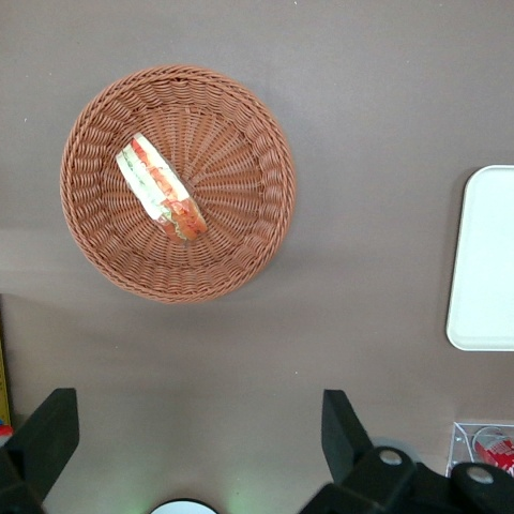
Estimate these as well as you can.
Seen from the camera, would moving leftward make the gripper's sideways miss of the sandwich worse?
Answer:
no
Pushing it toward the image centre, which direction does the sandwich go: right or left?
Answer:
right
